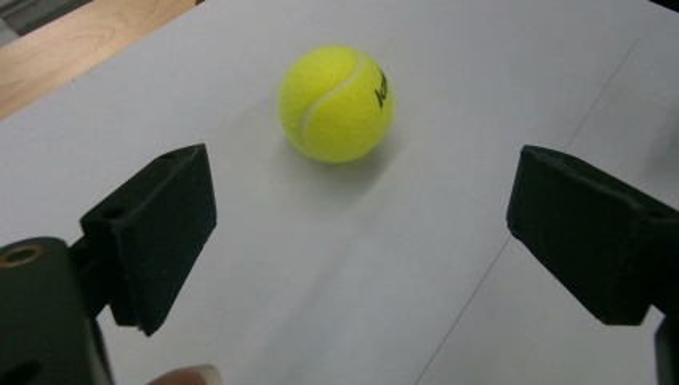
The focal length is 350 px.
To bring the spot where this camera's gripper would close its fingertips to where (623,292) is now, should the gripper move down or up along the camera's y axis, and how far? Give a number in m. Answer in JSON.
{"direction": "down", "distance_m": 0.024}

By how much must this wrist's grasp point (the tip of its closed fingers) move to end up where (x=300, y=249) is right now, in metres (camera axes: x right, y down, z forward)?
(-0.027, 0.037, 0.090)

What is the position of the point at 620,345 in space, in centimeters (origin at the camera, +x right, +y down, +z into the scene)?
(14.9, 8.1, 18.3)

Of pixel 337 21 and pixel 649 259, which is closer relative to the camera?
pixel 649 259

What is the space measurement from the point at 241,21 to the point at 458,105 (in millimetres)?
187

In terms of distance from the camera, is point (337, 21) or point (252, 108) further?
point (337, 21)

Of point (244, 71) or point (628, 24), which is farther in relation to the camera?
point (628, 24)

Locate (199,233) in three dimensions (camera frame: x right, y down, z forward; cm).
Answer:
(-3.6, 1.0, 8.9)

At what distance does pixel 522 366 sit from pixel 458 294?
0.149 feet

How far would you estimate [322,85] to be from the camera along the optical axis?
6.85 inches

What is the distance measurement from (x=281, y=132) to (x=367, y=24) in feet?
0.428

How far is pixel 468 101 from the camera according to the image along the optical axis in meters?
0.255

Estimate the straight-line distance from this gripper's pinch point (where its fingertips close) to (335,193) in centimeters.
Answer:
10.8

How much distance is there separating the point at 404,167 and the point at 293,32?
5.82 inches

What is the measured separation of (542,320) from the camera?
18.7cm

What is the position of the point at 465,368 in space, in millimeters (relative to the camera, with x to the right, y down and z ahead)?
(63, 88, 174)

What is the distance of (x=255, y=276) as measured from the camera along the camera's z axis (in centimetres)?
18.9

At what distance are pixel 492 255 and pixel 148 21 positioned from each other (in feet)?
1.137

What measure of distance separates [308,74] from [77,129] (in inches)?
6.56

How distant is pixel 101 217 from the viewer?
6.4 cm

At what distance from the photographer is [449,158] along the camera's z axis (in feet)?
0.760

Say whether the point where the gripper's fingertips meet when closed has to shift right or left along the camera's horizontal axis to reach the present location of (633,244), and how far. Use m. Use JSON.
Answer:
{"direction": "right", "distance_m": 0.050}

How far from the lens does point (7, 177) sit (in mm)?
210

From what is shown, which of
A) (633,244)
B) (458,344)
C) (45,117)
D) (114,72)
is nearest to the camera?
(633,244)

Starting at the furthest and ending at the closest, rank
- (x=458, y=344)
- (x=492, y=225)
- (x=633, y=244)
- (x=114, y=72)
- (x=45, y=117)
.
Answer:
(x=114, y=72) > (x=45, y=117) > (x=492, y=225) > (x=458, y=344) > (x=633, y=244)

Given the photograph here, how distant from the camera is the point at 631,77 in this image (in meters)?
0.277

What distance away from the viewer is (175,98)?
0.243 meters
